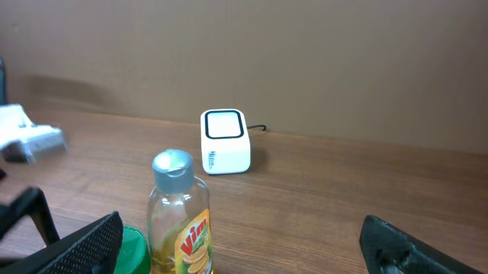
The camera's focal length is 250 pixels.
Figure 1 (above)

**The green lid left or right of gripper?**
left

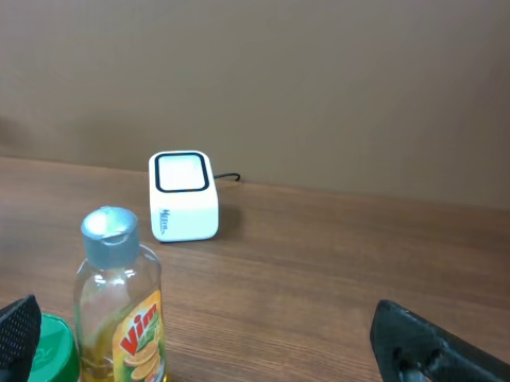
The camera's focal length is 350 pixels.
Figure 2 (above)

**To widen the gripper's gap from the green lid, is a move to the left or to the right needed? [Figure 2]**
right

